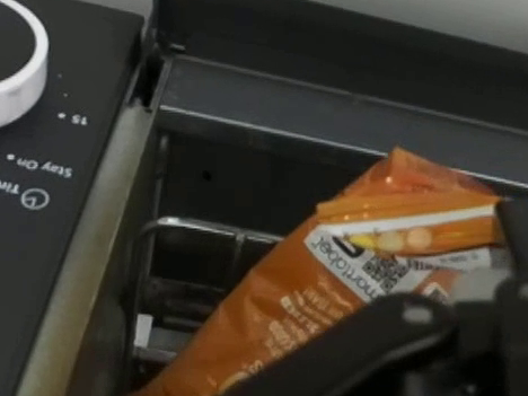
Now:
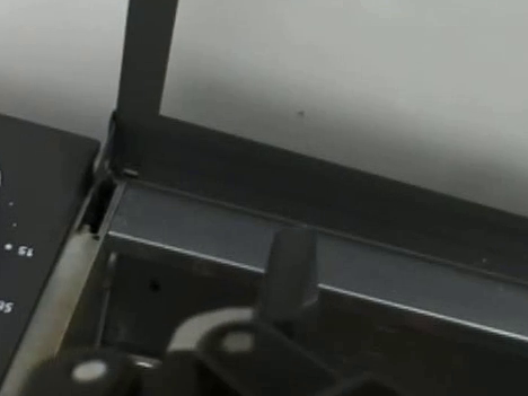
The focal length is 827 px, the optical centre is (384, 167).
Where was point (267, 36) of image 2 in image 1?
out of view
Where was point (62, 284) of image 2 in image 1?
[120, 155]
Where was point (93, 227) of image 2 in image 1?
[144, 100]
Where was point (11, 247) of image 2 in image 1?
[65, 116]
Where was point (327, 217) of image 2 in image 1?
[383, 84]
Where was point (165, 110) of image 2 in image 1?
out of view
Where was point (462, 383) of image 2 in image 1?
out of view
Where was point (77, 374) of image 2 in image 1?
on the gripper
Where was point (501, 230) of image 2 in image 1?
out of view
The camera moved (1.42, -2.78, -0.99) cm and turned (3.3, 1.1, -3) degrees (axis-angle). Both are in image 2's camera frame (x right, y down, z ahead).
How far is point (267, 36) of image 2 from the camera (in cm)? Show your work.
Same point in image 1: out of view, so can't triangulate
Depth ~ 22.8 cm
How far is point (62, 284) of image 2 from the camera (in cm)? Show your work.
Same point in image 1: (120, 155)
Lens distortion: small
With the camera's turn undone = (120, 155) rotated by (-3.3, -1.1, 3) degrees = (102, 188)
Shift in y = 188 - 284 = -96 px
Pixels from centre = 188 - 167 = 21 px
Depth = (focal length * move down - pixels from centre * move ahead) / shift = (827 * (-2.78) - 21 * (-0.99)) / (-96) = (-2299.06 - (-20.79)) / (-96) = -2278.27 / (-96) = 23.7 cm
